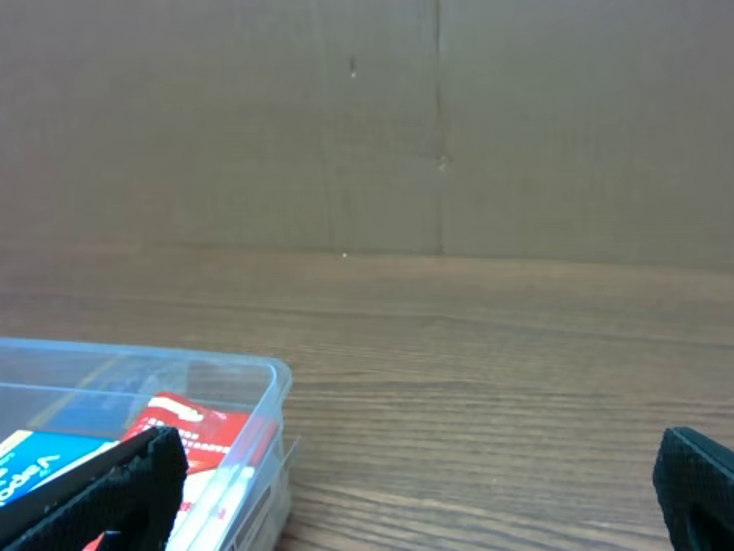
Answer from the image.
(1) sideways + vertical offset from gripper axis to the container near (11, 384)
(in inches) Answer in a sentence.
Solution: Go 10.3 inches left and 5.0 inches down.
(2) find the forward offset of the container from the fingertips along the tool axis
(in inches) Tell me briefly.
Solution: Estimated 7.3 inches.
